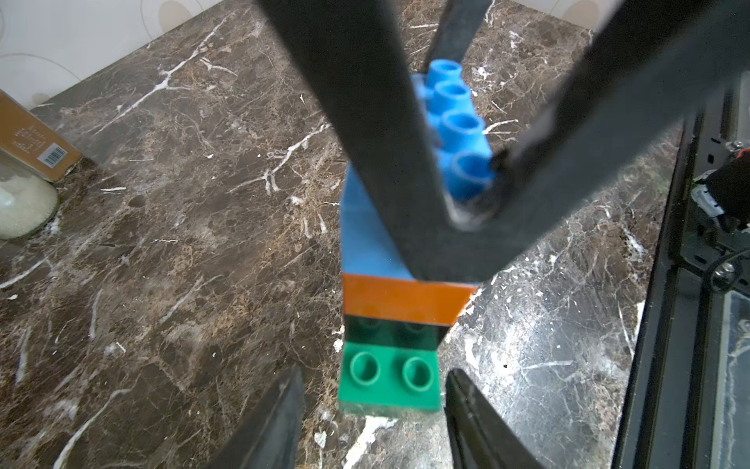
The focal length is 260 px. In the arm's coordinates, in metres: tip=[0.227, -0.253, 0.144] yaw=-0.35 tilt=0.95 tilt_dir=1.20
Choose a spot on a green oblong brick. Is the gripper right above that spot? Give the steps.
Green oblong brick: at (389, 376)
Spot straight below the gripper: (371, 383)
Error right in the image ≈ 0.006 m
Error up in the image ≈ 0.002 m
Image right, in the arm's axes = (cos(yaw), sin(yaw)) = (cos(-0.35), sin(-0.35)) = (0.939, -0.343)
Image up, in the arm's axes = (-sin(yaw), cos(yaw)) = (0.343, 0.939)
Move = error right × image right + error up × image up = 0.006 × (0.939, -0.343) + 0.002 × (0.343, 0.939) = (0.006, 0.000) m
New position = tip + move = (0.227, -0.253) + (0.006, 0.000) = (0.233, -0.253) m
Length of the move = √(0.006² + 0.000²) = 0.006 m
Lined up (within 0.02 m)? 0.006 < 0.02, so yes
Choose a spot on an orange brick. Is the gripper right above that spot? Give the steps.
Orange brick: at (406, 302)
Spot straight below the gripper: (371, 383)
Error right in the image ≈ 0.008 m
Error up in the image ≈ 0.017 m
Image right, in the arm's axes = (cos(yaw), sin(yaw)) = (cos(-0.35), sin(-0.35)) = (0.939, -0.343)
Image up, in the arm's axes = (-sin(yaw), cos(yaw)) = (0.343, 0.939)
Move = error right × image right + error up × image up = 0.008 × (0.939, -0.343) + 0.017 × (0.343, 0.939) = (0.013, 0.013) m
New position = tip + move = (0.227, -0.253) + (0.013, 0.013) = (0.240, -0.240) m
Length of the move = √(0.013² + 0.013²) = 0.018 m
Lined up (within 0.02 m)? 0.018 < 0.02, so yes
